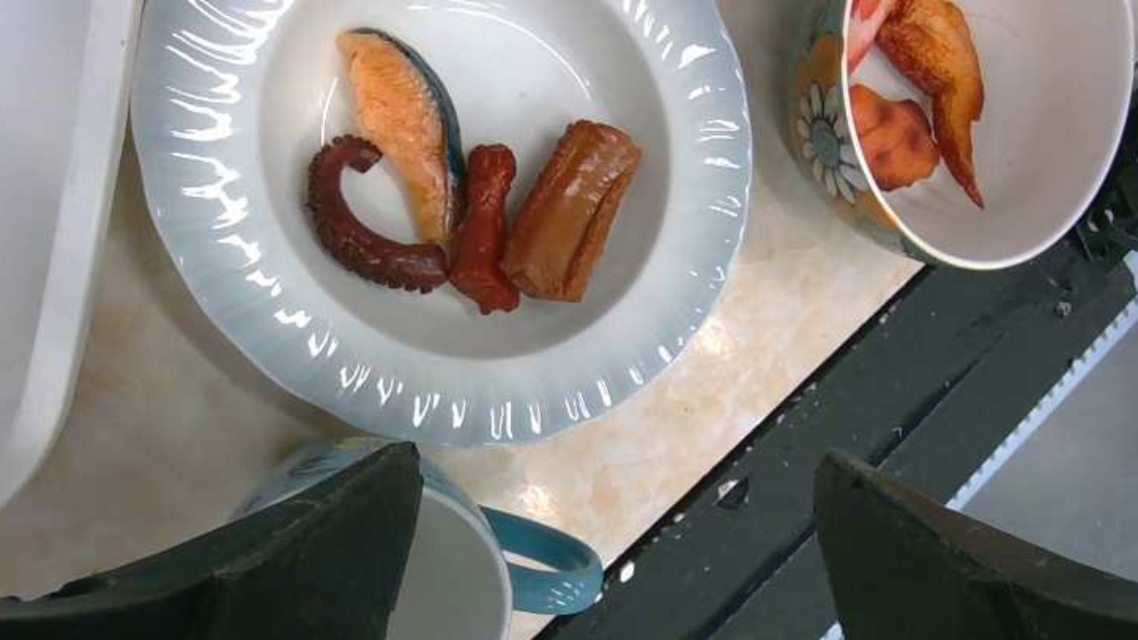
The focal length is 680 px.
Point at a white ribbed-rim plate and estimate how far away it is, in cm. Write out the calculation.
Position in the image: (434, 374)
Endpoints: (156, 223), (743, 223)
Size in pixels = 743 - 156 = 587 px
Physical size ~ 20.3 cm
Depth = focal length * physical size / size in pixels = 680 * 20.3 / 587 = 23.5 cm
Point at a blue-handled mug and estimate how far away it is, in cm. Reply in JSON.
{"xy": [462, 590], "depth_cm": 19.8}
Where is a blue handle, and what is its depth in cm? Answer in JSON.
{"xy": [558, 591], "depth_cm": 21.7}
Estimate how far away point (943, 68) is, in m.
0.310
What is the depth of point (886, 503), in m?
0.110
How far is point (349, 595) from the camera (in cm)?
11.1
